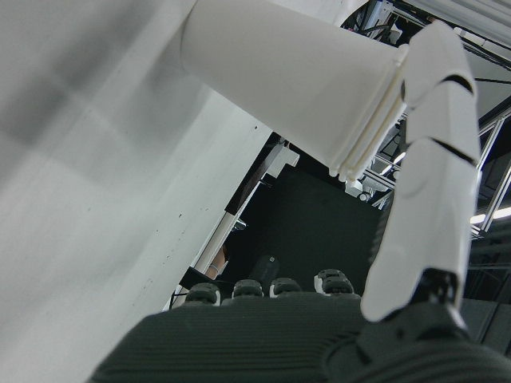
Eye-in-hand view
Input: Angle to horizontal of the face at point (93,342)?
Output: 0 degrees
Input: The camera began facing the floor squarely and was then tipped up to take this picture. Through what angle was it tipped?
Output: 81 degrees
